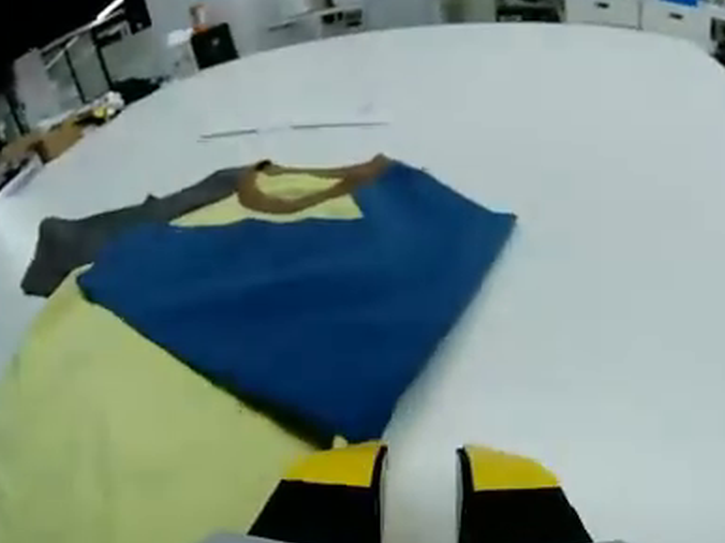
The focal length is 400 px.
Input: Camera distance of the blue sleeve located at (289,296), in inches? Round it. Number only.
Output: 8
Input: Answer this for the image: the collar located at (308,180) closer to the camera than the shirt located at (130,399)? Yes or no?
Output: No
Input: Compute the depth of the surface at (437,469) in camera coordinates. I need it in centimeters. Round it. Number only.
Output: 13
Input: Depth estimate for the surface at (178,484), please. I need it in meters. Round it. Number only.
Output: 0.14
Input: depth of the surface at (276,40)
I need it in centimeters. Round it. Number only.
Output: 253
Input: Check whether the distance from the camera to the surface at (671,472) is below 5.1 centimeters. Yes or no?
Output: No
